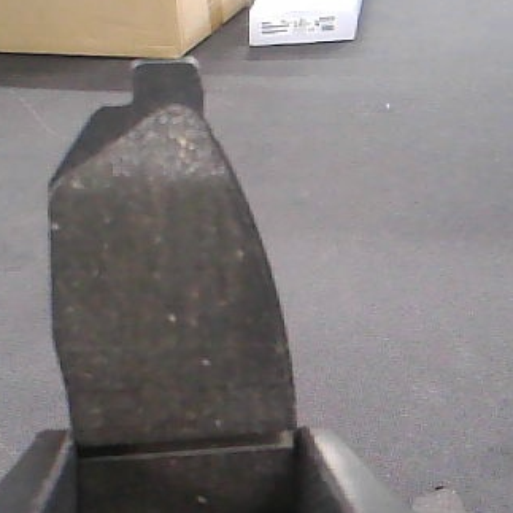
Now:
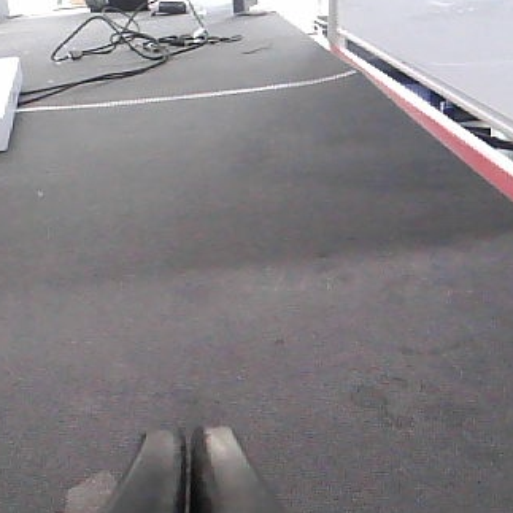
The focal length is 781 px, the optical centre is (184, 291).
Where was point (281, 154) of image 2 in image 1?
out of view
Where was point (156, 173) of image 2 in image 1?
out of view
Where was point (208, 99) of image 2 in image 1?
out of view
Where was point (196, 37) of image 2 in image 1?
out of view
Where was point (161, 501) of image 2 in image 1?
on the gripper
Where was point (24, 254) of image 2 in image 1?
[370, 187]
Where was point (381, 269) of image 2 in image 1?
out of view
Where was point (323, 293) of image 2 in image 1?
out of view
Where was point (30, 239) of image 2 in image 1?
[377, 166]
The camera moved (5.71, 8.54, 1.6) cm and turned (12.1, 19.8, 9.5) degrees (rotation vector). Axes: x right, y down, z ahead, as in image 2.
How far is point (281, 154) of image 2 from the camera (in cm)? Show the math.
Match in image 1: out of view, so can't triangulate
Depth by eye ≈ 92.9 cm
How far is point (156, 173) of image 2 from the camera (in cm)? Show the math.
Match in image 1: out of view, so can't triangulate
Depth by eye ≈ 90.5 cm
